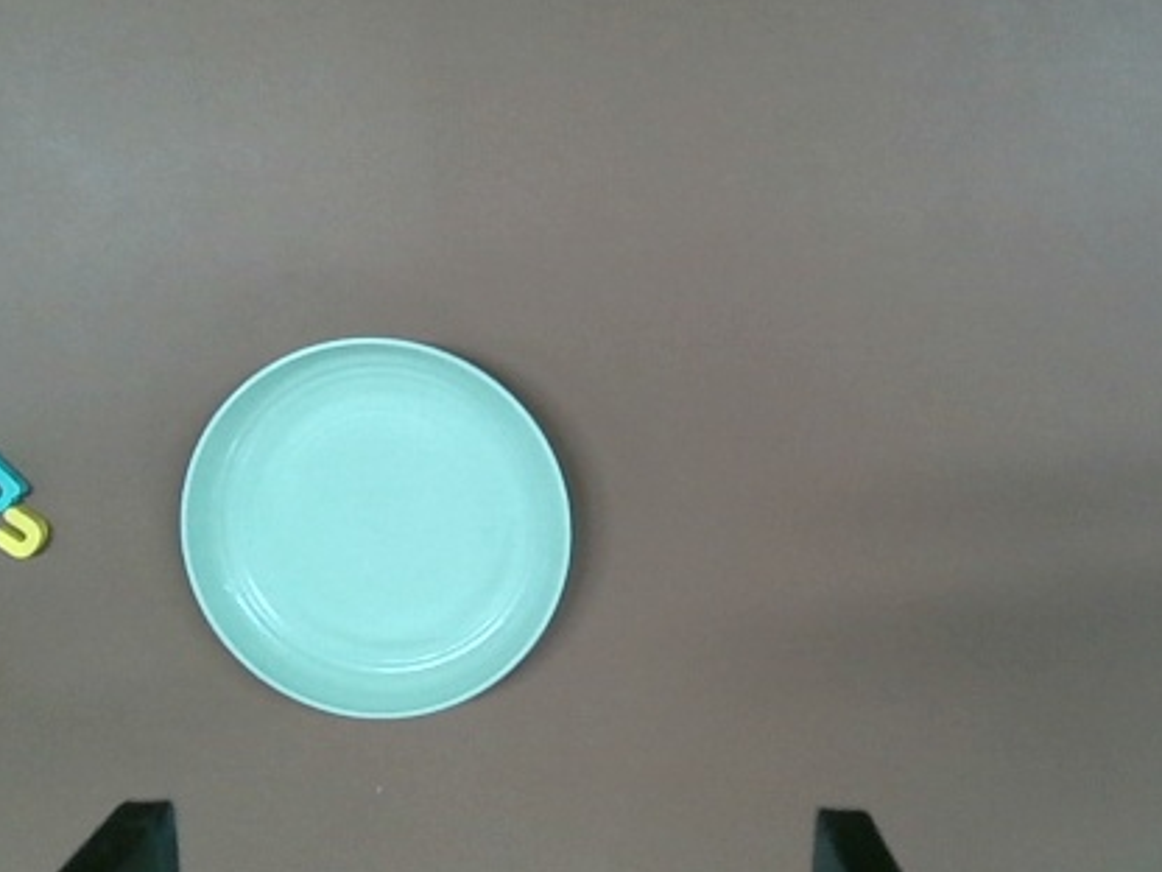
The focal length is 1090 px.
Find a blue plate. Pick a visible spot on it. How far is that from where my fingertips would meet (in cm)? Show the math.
Where the fingertips would meet: pixel (505, 834), depth ≈ 16.4 cm
Blue plate: pixel (375, 518), depth ≈ 56.9 cm
Ahead = object depth - fingertip depth = 56.9 - 16.4 = 40.5 cm
Right of the fingertips ≈ -9.5 cm
Down from the fingertips ≈ -1.9 cm
Straight-line distance = √(ahead² + right² + down²) = √(40.5² + (-9.5)² + (-1.9)²) = 41.6 cm
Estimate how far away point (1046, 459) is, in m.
0.563
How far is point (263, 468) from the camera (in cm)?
56.2
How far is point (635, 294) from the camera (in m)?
0.553
